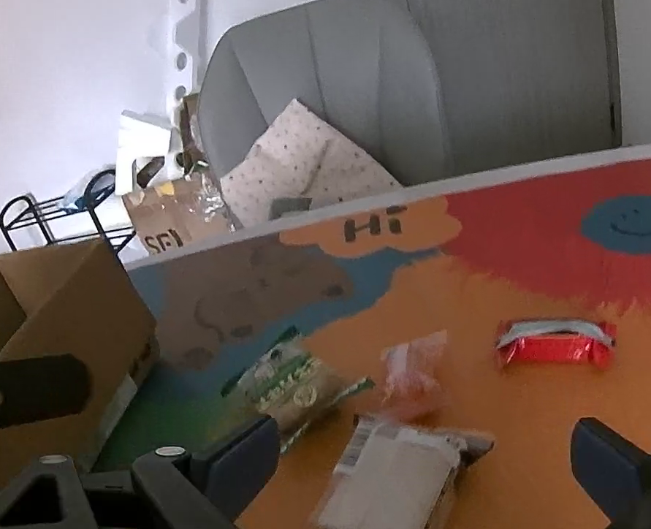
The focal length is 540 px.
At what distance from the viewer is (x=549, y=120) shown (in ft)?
6.009

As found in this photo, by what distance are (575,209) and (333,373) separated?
24.4 cm

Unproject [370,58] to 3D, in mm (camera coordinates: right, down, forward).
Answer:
(74, -390, 982)

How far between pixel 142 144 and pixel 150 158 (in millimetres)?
73

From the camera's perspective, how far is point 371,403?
29.3 cm

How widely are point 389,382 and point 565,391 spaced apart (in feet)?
0.319

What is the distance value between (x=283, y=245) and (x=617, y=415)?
0.322 meters

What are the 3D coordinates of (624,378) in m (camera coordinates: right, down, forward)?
(0.154, 0.059, 0.250)

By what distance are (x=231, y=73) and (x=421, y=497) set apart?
3.188ft

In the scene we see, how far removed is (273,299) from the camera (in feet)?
1.365

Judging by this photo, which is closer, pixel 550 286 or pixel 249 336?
pixel 550 286

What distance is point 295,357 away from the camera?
311 millimetres

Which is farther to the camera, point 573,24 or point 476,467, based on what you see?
point 573,24

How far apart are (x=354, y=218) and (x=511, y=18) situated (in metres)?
1.528

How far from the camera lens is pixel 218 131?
102.0 cm

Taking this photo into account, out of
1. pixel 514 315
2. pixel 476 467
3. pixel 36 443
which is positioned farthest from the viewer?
pixel 514 315

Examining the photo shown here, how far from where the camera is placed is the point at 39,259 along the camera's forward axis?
37.9 centimetres

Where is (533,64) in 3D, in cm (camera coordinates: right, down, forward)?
(70.5, -71.4, 173.1)

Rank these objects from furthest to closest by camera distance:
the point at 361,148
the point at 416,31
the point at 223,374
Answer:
the point at 361,148
the point at 416,31
the point at 223,374

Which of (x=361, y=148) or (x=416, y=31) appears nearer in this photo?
(x=416, y=31)

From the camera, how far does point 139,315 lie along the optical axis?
0.356 m

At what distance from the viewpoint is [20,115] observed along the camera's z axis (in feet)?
6.523

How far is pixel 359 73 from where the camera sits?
3.279 feet
